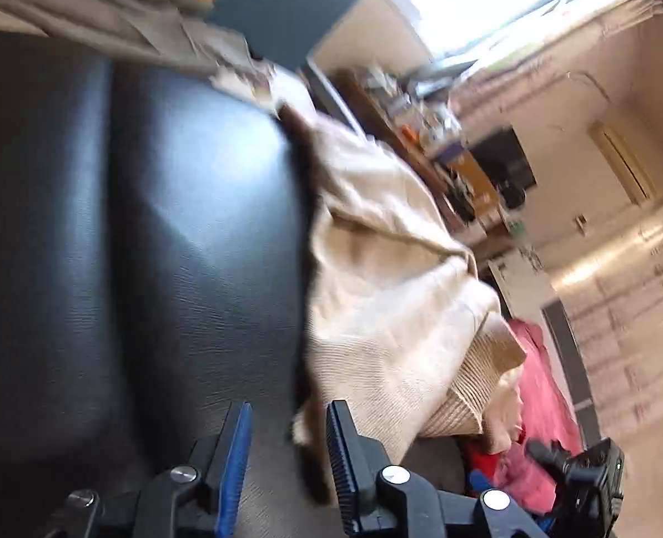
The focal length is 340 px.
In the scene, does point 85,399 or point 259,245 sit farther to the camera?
point 259,245

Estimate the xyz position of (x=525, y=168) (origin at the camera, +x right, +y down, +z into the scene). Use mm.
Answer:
(1631, -885, 2443)

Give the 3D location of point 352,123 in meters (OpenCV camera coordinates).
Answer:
(0.061, -0.378, 0.827)

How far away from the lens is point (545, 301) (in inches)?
103.80

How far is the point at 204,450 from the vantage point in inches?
3.00

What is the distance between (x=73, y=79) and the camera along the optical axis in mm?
183

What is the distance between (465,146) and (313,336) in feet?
7.275

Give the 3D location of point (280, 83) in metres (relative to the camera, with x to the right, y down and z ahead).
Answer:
(-0.110, -0.464, 0.749)

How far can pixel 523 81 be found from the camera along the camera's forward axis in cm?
137.9

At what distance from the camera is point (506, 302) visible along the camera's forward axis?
2.744m

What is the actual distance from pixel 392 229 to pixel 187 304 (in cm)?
25.2

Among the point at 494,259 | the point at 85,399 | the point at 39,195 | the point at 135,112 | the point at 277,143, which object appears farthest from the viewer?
the point at 494,259

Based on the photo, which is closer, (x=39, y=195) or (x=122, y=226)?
(x=39, y=195)

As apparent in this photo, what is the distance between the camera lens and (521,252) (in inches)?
110.19

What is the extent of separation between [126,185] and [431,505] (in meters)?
0.217

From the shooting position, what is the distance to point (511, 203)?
2451 mm

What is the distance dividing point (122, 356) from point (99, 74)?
0.252 m

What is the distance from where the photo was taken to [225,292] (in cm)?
19.5

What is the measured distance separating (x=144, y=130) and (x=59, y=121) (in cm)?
7.0

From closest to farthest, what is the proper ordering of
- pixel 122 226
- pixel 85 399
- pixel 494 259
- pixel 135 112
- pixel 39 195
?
1. pixel 85 399
2. pixel 39 195
3. pixel 122 226
4. pixel 135 112
5. pixel 494 259

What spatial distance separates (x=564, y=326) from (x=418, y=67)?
2454 mm

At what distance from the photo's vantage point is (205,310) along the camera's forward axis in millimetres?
177

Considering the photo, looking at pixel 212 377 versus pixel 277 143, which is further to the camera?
pixel 277 143
